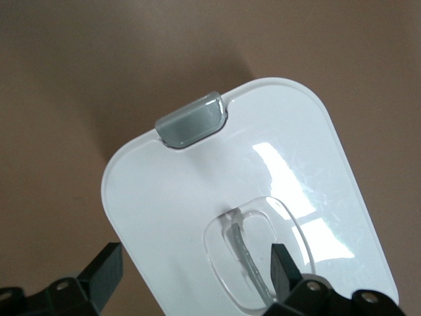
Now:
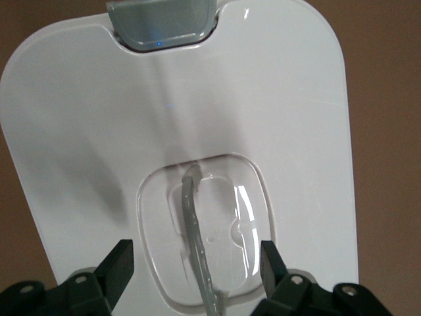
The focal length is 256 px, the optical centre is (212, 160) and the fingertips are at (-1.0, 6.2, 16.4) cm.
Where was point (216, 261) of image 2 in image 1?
[268, 274]
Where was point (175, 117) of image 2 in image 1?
[216, 183]
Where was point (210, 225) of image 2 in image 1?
[258, 249]
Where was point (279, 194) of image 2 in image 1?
[304, 216]
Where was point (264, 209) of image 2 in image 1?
[295, 229]
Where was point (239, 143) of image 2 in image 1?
[264, 188]
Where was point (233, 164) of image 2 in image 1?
[264, 203]
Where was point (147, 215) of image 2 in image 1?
[212, 252]
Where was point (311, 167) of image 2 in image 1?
[322, 191]
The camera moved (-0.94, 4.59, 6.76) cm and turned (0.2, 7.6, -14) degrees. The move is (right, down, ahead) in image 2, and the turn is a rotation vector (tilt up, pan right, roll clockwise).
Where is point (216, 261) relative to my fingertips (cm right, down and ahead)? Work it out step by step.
Same point in image 1: (268, 274)
Lens distortion: small
With the camera's turn undone = (268, 274) rotated by (-0.2, -7.6, 14) degrees = (205, 280)
Disparity in y = 280 - 261 = 19 px
Pixels from centre = 280 - 160 = 120 px
Depth = (focal length * move down - pixels from centre * move ahead) / disparity = (256 * 4.59 - 120 * 6.76) / 19 = (1175.04 - 811.2) / 19 = 363.84 / 19 = 19.1 cm
Right of the camera = (x - centre x) * depth / focal length = (216 - 212) * 19.1 / 256 = 0.3 cm
Down from the camera = (y - centre y) * depth / focal length = (261 - 160) * 19.1 / 256 = 7.5 cm
Offset = (right, down, depth) - fingertips = (0.3, 7.5, 19.1) - (-1.0, 6.2, 16.4) = (1.3, 1.3, 2.7) cm
Between the fingers? no
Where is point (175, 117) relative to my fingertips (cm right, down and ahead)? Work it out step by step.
Same point in image 1: (216, 183)
Lens distortion: small
With the camera's turn undone = (216, 183) rotated by (-0.2, -7.6, 14) degrees = (176, 180)
Disparity in y = 180 - 117 = 63 px
Pixels from centre = 180 - 160 = 20 px
Depth = (focal length * move down - pixels from centre * move ahead) / disparity = (256 * 4.59 - 20 * 6.76) / 63 = (1175.04 - 135.2) / 63 = 1039.84 / 63 = 16.5 cm
Right of the camera = (x - centre x) * depth / focal length = (175 - 212) * 16.5 / 256 = -2.4 cm
Down from the camera = (y - centre y) * depth / focal length = (117 - 160) * 16.5 / 256 = -2.8 cm
Offset = (right, down, depth) - fingertips = (-2.4, -2.8, 16.5) - (-1.0, 6.2, 16.4) = (-1.4, -9.0, 0.1) cm
Between the fingers? no
